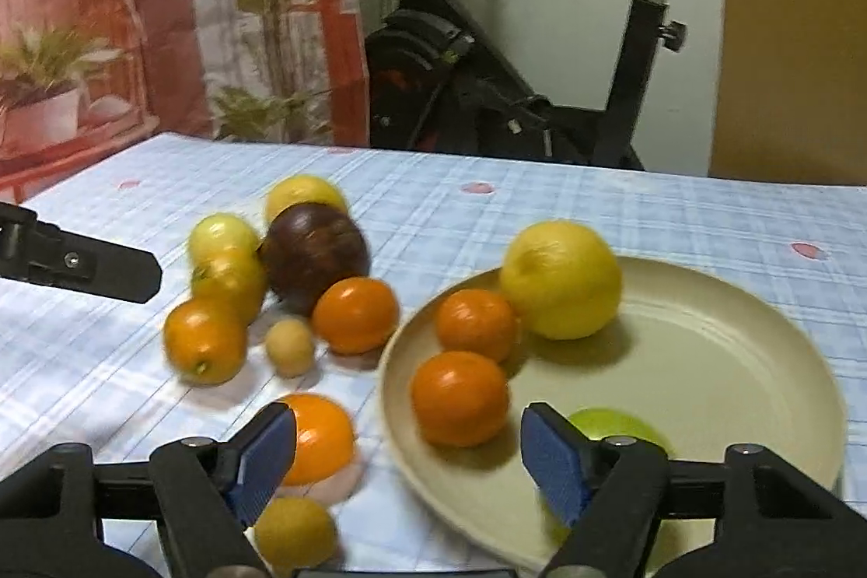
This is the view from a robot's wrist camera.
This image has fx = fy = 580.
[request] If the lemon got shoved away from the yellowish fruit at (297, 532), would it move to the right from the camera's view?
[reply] Yes.
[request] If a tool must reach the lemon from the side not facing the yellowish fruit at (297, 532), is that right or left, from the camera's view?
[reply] Right.
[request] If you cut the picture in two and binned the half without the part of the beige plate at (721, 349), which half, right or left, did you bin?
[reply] Left.
